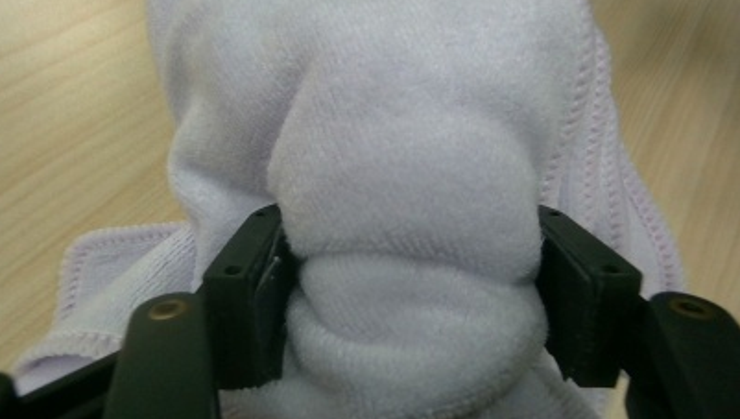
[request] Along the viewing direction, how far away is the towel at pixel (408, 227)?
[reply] 0.070 m
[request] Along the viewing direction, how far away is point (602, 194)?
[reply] 0.113 m
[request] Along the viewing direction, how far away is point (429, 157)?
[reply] 0.070 m
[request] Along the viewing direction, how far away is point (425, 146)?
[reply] 0.070 m
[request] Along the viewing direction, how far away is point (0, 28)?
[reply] 0.164 m
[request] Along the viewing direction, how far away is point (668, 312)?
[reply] 0.062 m
